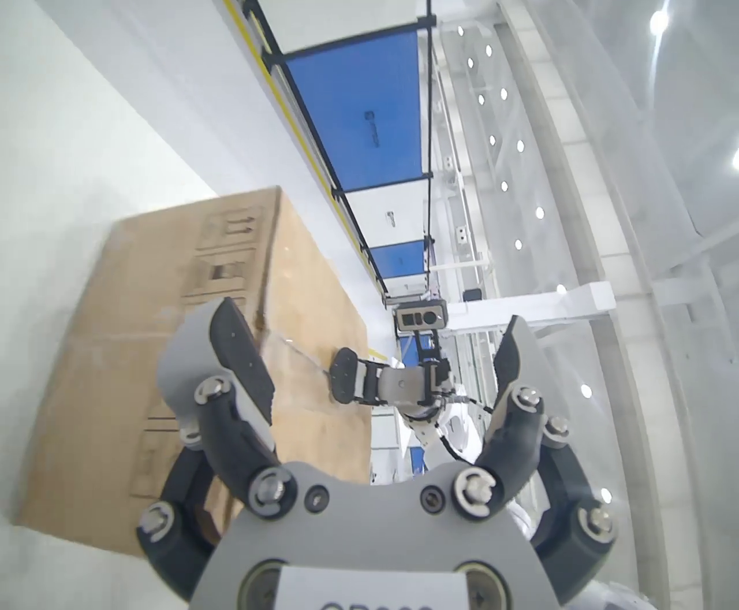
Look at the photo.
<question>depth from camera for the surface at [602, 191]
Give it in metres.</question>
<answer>4.64</answer>
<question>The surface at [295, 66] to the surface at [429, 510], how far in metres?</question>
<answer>2.50</answer>
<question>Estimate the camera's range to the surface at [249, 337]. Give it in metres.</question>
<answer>0.11</answer>
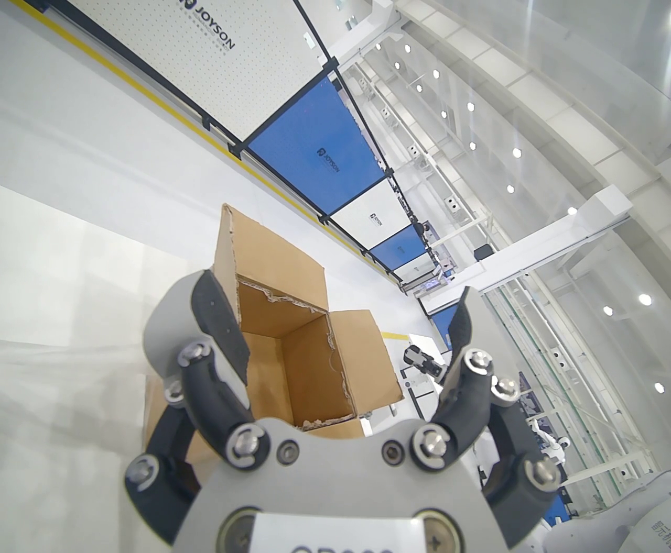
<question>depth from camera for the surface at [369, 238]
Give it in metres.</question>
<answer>3.96</answer>
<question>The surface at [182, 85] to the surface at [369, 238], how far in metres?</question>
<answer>2.89</answer>
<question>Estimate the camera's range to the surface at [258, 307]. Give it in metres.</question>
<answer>0.49</answer>
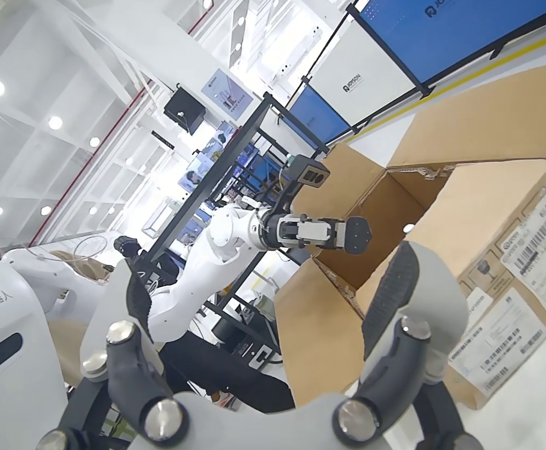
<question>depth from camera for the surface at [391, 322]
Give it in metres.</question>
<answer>0.08</answer>
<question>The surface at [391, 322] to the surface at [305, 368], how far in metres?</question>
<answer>0.28</answer>
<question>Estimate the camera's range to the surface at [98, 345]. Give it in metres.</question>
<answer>0.08</answer>
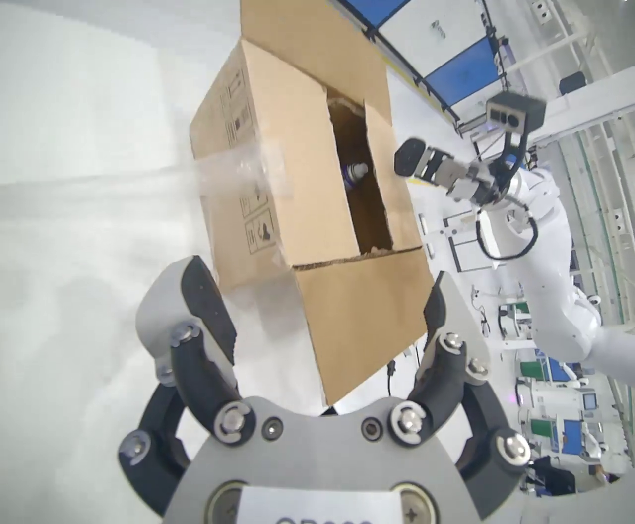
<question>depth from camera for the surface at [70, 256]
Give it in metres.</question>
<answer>0.23</answer>
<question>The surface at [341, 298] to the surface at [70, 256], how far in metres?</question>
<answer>0.28</answer>
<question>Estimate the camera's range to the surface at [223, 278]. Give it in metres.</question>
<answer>0.31</answer>
